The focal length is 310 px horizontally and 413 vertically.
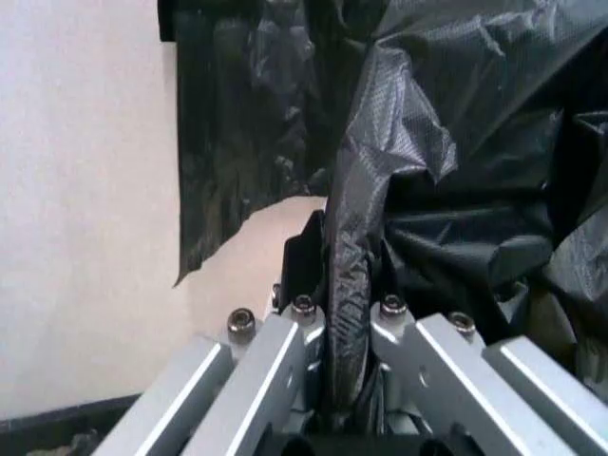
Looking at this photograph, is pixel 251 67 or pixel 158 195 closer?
pixel 251 67

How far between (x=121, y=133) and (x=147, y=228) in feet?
0.26

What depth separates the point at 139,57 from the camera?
0.26 m

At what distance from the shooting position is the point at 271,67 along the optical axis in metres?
0.25

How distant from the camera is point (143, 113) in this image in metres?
0.28

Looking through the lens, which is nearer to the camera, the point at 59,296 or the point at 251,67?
the point at 251,67

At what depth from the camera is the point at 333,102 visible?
0.28 metres

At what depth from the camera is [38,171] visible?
26.9 cm

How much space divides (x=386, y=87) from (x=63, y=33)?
10.18 inches

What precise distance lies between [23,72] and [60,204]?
0.09 meters

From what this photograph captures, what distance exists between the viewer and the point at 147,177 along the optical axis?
304 millimetres

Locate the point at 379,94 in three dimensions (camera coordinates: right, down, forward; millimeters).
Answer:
(29, -38, 113)

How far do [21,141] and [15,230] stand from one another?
0.07 meters

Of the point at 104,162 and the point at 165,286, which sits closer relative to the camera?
the point at 104,162

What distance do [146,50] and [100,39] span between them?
34 millimetres

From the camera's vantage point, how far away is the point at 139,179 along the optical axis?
30.2 centimetres

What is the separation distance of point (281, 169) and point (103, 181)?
0.17 metres

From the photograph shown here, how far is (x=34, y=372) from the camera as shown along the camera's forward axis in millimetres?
351

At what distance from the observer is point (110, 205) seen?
0.30m

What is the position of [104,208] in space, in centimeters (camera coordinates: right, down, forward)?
(-19.2, -1.7, 30.1)

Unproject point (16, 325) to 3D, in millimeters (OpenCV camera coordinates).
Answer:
(-297, 74, 321)
